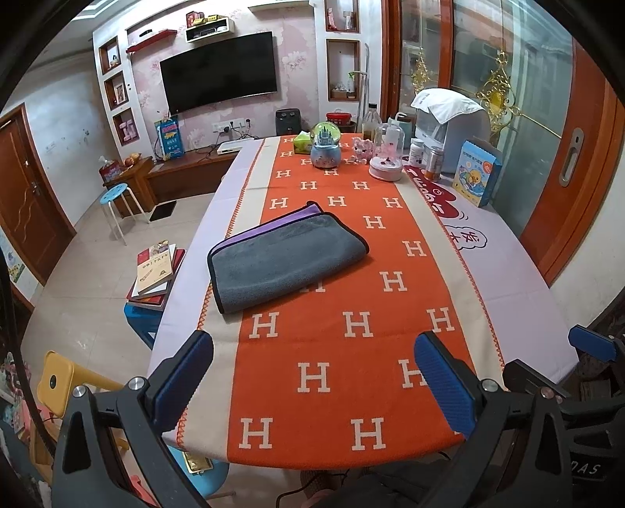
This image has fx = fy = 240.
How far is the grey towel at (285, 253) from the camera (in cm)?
48.0
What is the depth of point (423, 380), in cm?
29.8
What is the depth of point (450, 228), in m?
0.53
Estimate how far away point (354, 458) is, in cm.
23.2
